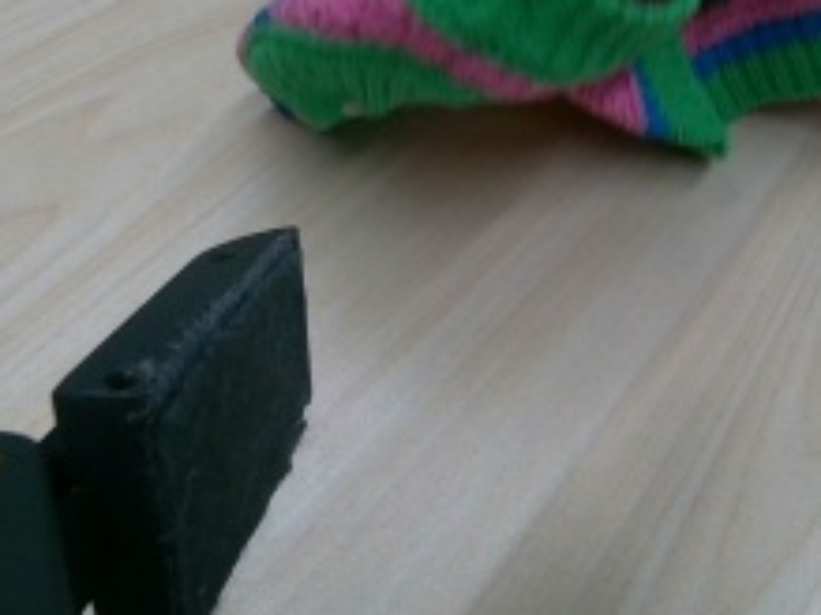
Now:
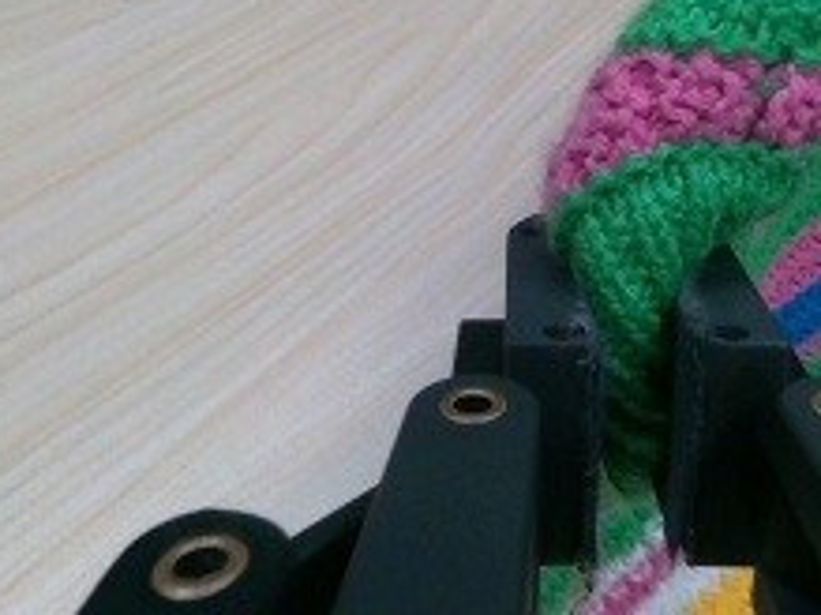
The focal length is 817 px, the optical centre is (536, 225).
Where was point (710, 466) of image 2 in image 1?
on the gripper
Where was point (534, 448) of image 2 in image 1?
on the gripper
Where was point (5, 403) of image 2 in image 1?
out of view
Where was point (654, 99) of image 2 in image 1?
moved
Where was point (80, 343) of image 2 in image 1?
out of view
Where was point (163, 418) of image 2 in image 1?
[87, 1]
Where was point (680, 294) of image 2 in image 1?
on the gripper
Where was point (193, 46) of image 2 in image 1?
out of view
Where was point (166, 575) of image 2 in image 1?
on the gripper
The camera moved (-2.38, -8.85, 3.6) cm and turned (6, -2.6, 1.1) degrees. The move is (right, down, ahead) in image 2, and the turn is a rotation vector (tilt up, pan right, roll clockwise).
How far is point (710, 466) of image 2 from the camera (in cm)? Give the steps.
Match in image 1: it moves with the camera, so can't triangulate
Depth ≈ 8.1 cm
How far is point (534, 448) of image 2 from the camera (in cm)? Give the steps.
Match in image 1: it moves with the camera, so can't triangulate
Depth ≈ 6.8 cm
